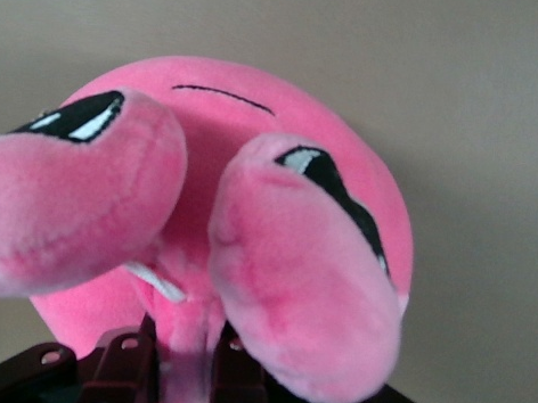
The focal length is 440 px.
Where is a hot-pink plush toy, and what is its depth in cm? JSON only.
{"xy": [193, 194], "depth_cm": 13.4}
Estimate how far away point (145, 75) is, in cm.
16.3
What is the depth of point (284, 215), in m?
0.101
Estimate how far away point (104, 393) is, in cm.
9.2
